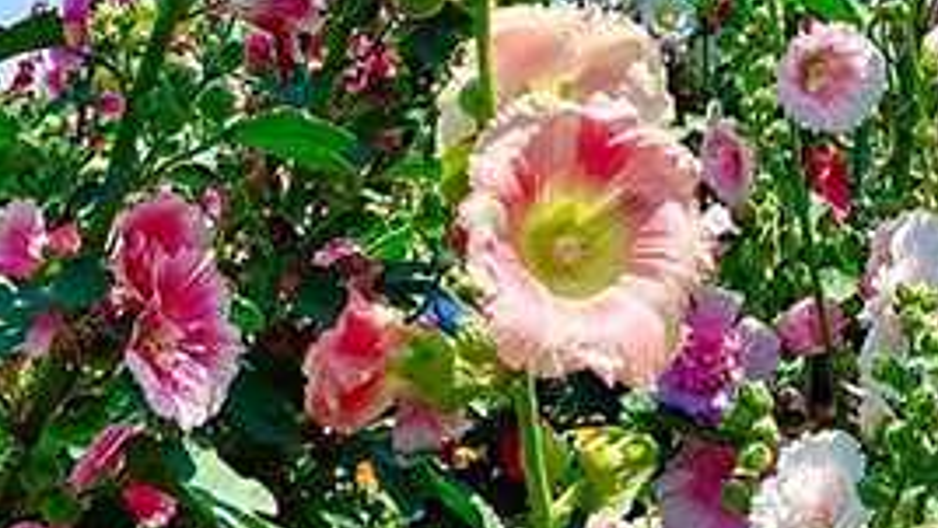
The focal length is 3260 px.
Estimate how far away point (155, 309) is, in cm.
134.1
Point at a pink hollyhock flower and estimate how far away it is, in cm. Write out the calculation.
Location: (582, 243)
Edge pixels: (551, 103), (617, 382)
Apparent size = sqrt((617 - 551)**2 + (382 - 103)**2) = 287 px
True size ~ 9.2 cm
Depth = focal length * true size / apparent size = 3260 * 9.2 / 287 = 104.5 cm
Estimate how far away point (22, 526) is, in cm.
134.7
